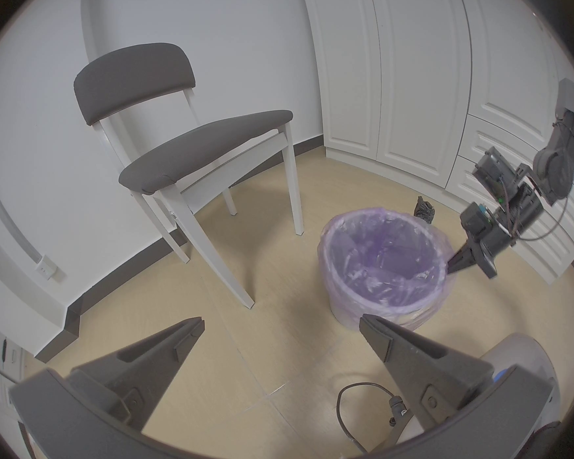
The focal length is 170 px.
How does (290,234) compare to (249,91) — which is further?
(249,91)

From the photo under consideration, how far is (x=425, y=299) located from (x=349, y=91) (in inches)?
39.66

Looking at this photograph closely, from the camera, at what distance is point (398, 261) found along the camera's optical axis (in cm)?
39.1

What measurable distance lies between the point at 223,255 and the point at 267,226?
8.85 inches

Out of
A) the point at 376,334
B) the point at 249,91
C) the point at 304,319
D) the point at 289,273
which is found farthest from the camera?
the point at 249,91

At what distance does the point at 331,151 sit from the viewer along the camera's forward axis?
112.0 cm

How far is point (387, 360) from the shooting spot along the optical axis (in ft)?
0.210

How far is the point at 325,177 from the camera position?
97.9cm

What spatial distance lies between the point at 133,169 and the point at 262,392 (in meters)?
0.599

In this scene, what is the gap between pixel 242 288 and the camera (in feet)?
1.380

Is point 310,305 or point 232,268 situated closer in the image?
point 310,305

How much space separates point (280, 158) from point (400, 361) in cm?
128.8

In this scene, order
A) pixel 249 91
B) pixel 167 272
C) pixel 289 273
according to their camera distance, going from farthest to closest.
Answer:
pixel 249 91 → pixel 167 272 → pixel 289 273

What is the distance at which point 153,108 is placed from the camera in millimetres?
569

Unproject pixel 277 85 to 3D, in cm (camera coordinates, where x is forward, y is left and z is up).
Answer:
(88.9, 4.6, 91.4)

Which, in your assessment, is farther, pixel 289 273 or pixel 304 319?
pixel 289 273

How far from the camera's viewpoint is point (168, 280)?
0.589 metres

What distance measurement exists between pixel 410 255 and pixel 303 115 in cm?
119.4

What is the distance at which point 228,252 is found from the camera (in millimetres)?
658

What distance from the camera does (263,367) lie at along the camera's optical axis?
1.170ft

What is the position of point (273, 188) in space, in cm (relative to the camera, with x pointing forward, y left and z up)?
(97.0, 7.9, 23.8)

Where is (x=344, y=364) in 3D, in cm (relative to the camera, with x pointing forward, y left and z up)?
(33.7, -14.6, -33.1)
